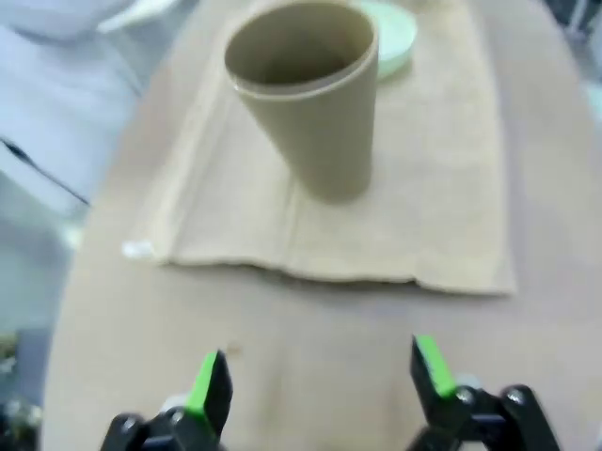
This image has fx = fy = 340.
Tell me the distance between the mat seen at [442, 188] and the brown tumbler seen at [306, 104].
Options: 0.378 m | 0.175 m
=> 0.175 m
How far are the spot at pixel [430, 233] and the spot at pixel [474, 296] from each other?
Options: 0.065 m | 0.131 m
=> 0.065 m
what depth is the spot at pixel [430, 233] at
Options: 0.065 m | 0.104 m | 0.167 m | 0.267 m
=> 0.267 m
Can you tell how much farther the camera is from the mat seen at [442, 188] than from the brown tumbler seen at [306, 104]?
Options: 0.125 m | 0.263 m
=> 0.125 m
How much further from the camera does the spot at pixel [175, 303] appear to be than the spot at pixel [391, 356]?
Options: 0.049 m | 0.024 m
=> 0.049 m
